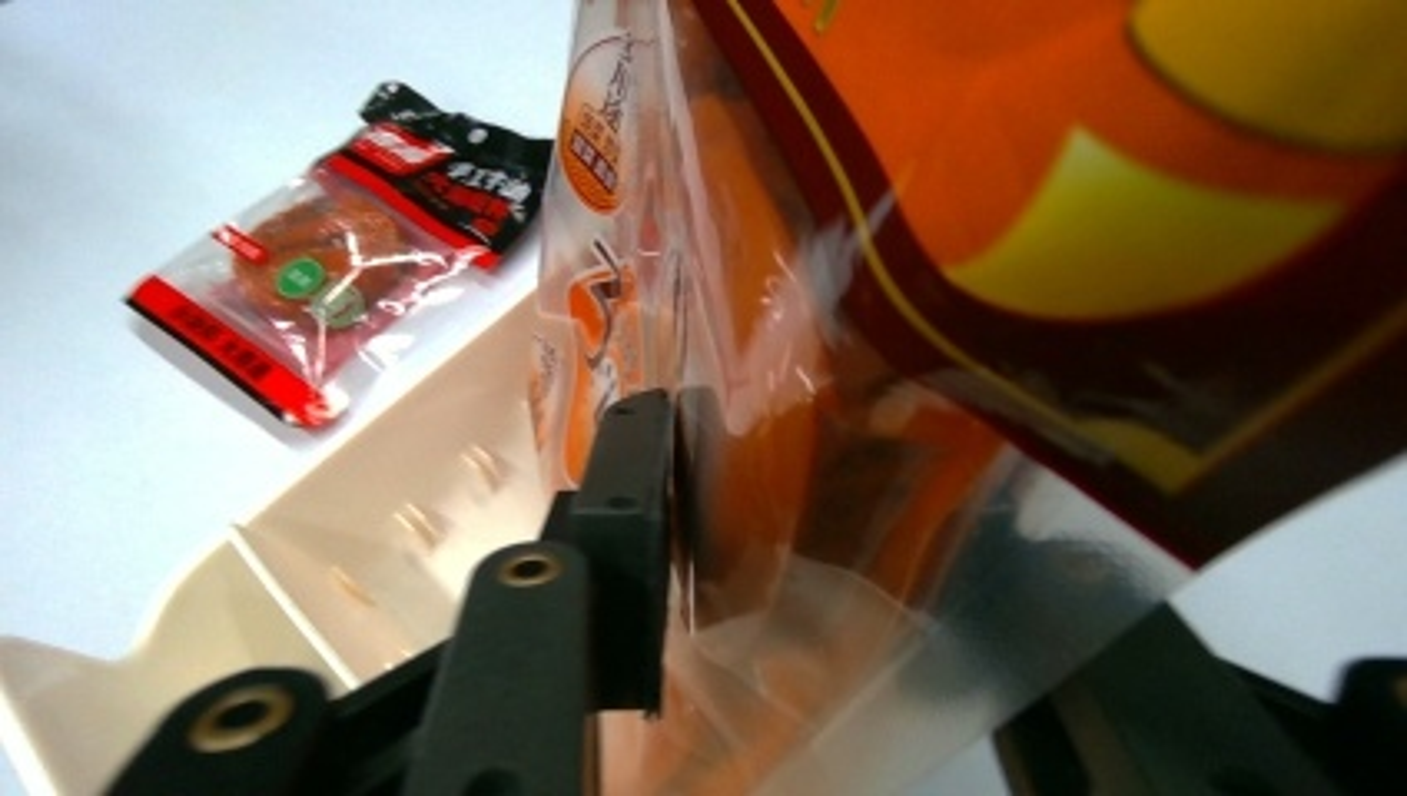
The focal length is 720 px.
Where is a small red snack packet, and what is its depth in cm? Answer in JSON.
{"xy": [280, 296], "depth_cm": 26.3}
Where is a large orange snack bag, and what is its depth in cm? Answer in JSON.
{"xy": [983, 257], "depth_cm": 4.4}
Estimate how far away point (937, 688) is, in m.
0.064
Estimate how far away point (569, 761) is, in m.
0.048
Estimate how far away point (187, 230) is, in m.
0.316
